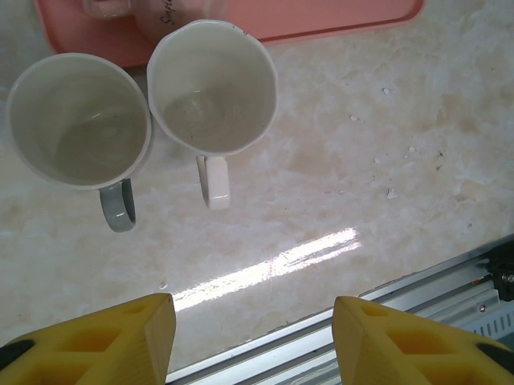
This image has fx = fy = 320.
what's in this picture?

it's a view down at a pale, marbled surface with some mugs, part of a pink tray at the top, a metal rail at the lower right and two gripper fingers at the bottom edge.

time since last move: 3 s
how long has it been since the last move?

it's been 3 seconds.

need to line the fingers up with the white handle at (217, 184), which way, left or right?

left

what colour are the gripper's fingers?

they're yellow.

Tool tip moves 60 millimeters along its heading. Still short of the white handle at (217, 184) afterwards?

yep

